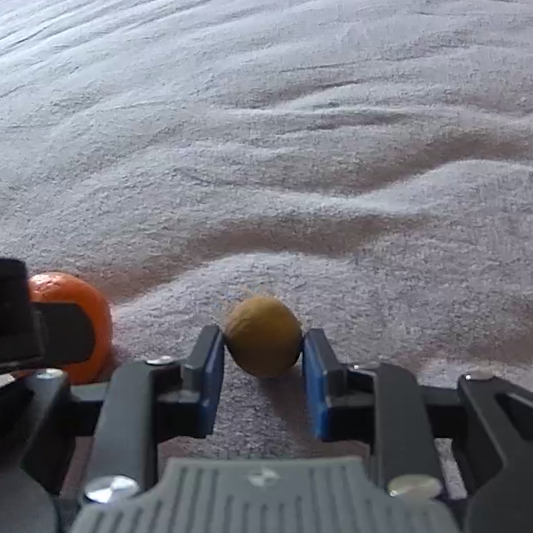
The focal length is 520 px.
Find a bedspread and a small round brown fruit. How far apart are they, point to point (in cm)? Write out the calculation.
Bedspread: at (341, 98), depth ≈ 32.6 cm
Small round brown fruit: at (263, 335), depth ≈ 13.7 cm
Offset across the image ≈ 12.0 cm
Depth offset = 32.6 − 13.7 = 18.9 cm
Distance = √(offset across the image² + depth offset²) = √(12.0² + 18.9²) = 22.4 cm
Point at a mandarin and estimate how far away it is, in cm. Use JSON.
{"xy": [101, 319], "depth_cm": 17.8}
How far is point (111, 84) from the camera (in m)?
0.42
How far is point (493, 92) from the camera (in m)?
0.31
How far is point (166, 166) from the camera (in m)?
0.29
